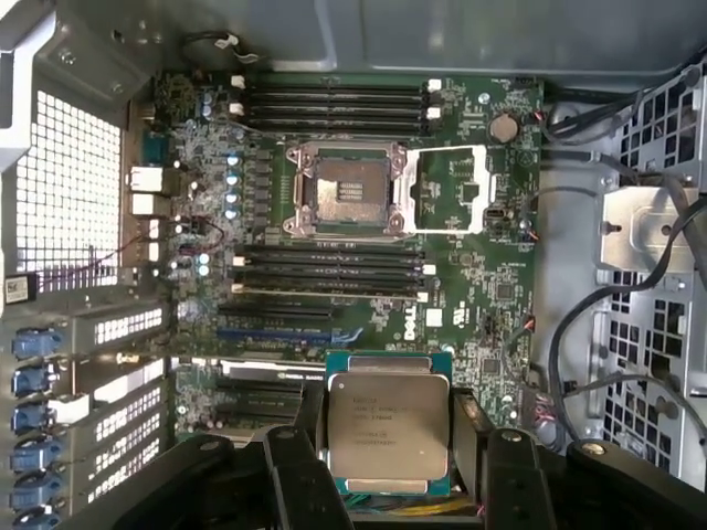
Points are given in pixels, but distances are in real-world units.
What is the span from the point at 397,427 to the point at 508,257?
8.55 inches

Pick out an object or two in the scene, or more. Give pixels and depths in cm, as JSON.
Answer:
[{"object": "cpu", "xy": [389, 424], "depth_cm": 15.5}]

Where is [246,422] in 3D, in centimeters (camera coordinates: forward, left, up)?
(34.5, 8.5, -12.1)

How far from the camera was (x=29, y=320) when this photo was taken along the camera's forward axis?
233mm

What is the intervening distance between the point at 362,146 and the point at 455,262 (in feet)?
0.374

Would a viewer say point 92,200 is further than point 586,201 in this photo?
No

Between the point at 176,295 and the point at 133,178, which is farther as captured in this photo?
the point at 176,295

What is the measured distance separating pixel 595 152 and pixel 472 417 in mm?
295

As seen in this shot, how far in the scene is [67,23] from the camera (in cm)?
21.9

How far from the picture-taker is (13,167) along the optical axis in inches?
8.24

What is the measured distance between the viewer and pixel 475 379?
0.340m

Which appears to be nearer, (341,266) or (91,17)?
(91,17)

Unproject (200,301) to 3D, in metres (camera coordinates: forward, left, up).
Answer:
(0.348, 0.123, -0.025)

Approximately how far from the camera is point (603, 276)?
0.344 m

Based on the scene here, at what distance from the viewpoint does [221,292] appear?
346 millimetres

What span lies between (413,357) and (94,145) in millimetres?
253

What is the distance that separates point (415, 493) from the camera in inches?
6.13

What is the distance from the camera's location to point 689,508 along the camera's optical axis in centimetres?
8.1
